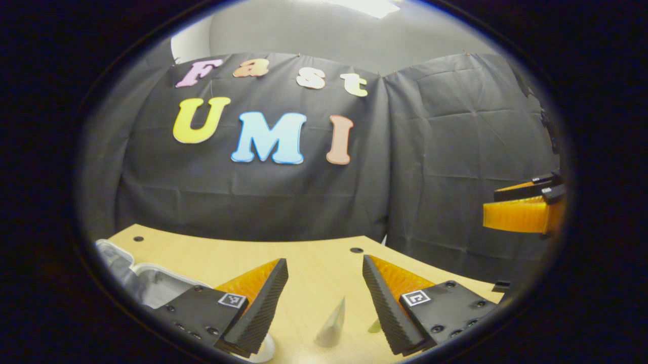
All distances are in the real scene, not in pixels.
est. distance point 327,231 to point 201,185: 31.5 inches.
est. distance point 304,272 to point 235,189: 24.0 inches.
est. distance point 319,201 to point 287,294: 26.3 inches.
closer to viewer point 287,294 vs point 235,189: Point 287,294.
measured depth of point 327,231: 37.8 inches.
